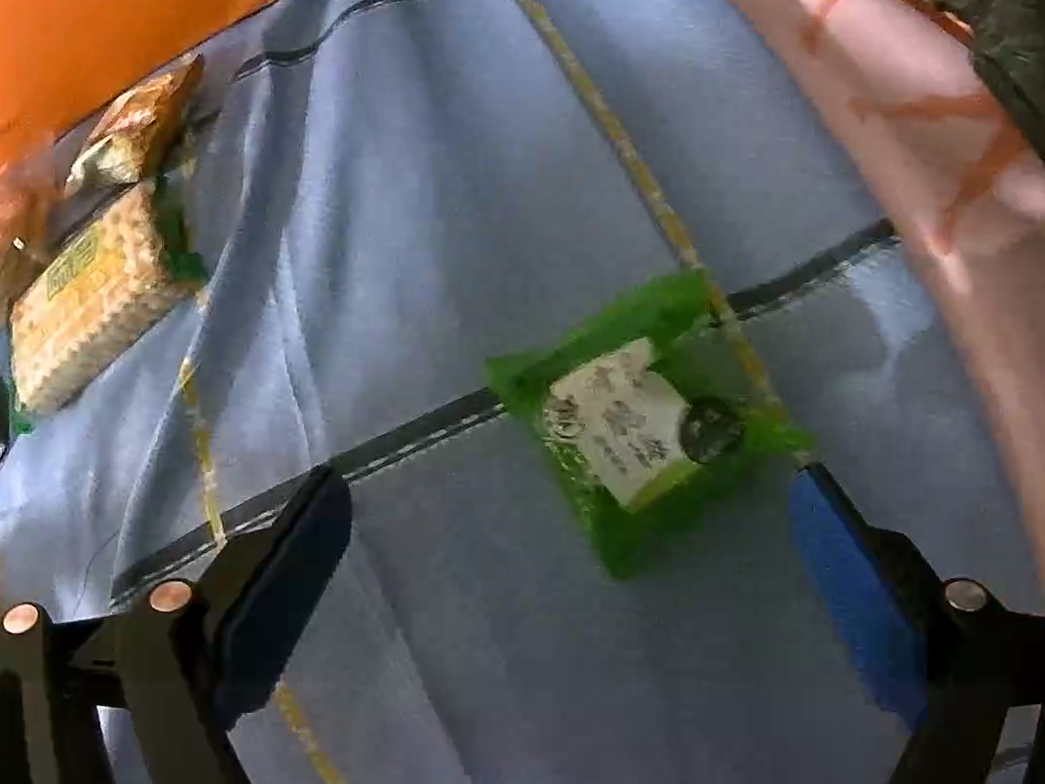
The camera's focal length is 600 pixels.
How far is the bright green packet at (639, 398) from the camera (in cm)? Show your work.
Actual size ≈ 5.1 cm
Edge pixels: (589, 319), (706, 502)
Size in the image = sqrt((706 - 589)^2 + (502 - 319)^2) = 217 px
Distance from the camera = focal length * actual size / size in the image = 600 * 5.1 / 217 = 14.1 cm
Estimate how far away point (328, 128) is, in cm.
18.2
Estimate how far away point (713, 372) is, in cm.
14.4
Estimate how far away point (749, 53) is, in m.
0.176
